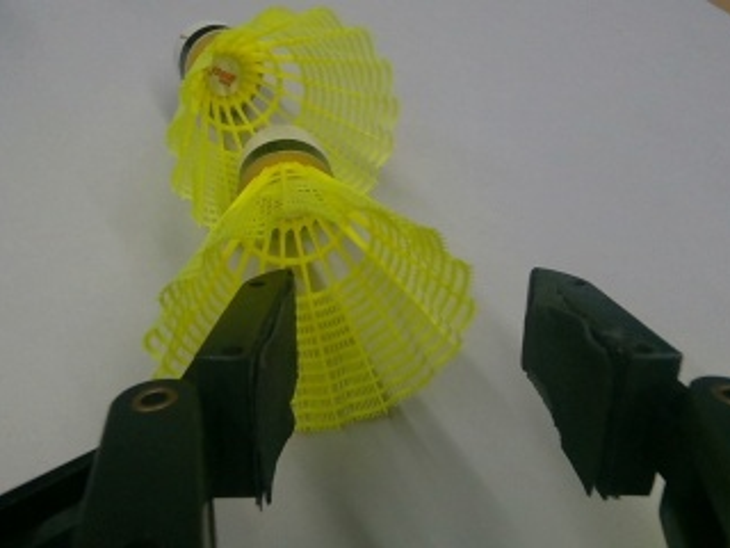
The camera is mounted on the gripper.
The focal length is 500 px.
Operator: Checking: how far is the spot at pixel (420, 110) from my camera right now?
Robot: Looks like 196 mm.
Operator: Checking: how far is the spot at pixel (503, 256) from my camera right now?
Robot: Looks like 161 mm.
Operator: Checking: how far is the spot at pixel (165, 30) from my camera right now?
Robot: Looks like 199 mm.
